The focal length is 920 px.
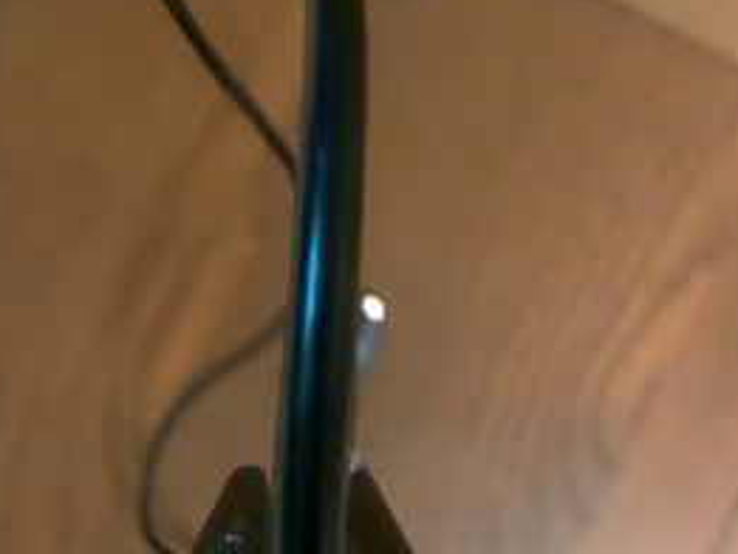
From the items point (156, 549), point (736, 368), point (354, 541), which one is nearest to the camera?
point (354, 541)

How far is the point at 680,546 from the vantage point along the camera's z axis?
1.335 feet

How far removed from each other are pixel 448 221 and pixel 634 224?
3.26 inches

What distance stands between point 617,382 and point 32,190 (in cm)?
27.3

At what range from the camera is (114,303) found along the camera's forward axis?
40.0 centimetres

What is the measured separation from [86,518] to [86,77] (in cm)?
19.7

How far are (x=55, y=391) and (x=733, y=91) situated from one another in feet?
1.095

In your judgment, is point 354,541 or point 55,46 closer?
point 354,541

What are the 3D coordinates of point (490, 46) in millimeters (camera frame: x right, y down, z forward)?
(55, -107, 426)

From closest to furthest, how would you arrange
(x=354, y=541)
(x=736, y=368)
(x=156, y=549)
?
(x=354, y=541)
(x=156, y=549)
(x=736, y=368)

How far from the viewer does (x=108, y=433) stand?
1.291 ft

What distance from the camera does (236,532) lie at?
8.2 cm

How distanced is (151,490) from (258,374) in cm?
6.7

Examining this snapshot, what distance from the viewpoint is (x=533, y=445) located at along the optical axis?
0.407 meters

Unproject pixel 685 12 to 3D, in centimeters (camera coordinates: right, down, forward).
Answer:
(14.4, -12.2, 43.0)

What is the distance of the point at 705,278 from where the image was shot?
42.1cm

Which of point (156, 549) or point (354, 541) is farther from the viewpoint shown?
point (156, 549)

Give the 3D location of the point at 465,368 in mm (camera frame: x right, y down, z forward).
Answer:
(41, 39, 409)

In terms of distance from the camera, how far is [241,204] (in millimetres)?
409

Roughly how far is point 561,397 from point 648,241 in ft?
0.262

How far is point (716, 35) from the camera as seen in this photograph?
16.92 inches

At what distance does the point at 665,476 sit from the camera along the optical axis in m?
0.410

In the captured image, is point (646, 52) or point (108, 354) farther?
point (646, 52)
